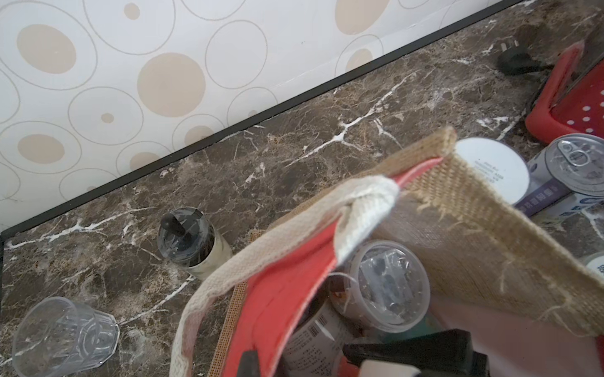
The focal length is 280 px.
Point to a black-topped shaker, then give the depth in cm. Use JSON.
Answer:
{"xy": [185, 239], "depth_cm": 29.4}

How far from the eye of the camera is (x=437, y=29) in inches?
23.71

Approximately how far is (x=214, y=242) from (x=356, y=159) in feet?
0.846

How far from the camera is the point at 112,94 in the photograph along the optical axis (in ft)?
1.265

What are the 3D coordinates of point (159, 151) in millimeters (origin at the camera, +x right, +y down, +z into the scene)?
(-270, -65, 498)

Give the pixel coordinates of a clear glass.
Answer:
[63,338]

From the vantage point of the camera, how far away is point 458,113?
0.493 m

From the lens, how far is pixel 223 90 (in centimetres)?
47.7

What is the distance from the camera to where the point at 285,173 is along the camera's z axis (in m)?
0.457

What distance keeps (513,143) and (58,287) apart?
722mm

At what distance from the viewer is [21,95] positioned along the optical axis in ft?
1.067

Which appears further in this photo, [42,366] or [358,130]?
[358,130]

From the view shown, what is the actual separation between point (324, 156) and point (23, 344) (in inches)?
18.15

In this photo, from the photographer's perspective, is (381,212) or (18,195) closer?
(381,212)

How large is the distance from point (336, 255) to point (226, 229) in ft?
1.173

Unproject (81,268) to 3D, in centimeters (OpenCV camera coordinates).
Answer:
(-35.2, 11.9, 39.4)

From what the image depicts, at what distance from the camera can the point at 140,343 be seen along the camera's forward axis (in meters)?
0.345

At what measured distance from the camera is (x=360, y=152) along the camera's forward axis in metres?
0.469
